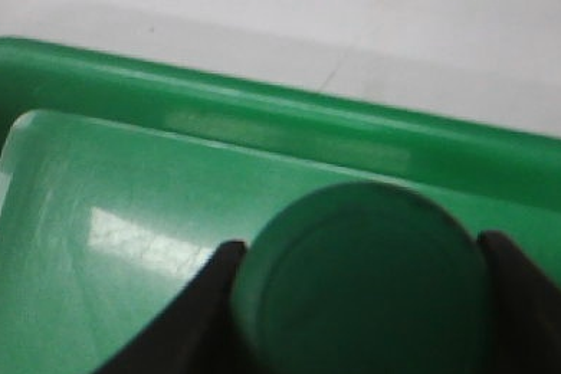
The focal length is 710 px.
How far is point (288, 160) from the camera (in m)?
0.254
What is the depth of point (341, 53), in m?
0.262
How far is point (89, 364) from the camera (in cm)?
24.3
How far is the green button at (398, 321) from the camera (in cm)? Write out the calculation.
Physical span ~ 3.4 cm
Opposite edges: (235, 321), (489, 321)
Span in pixels = 489 - 235 = 254 px
Distance from the camera = focal length * physical span / span in pixels = 710 * 3.4 / 254 = 9.5 cm
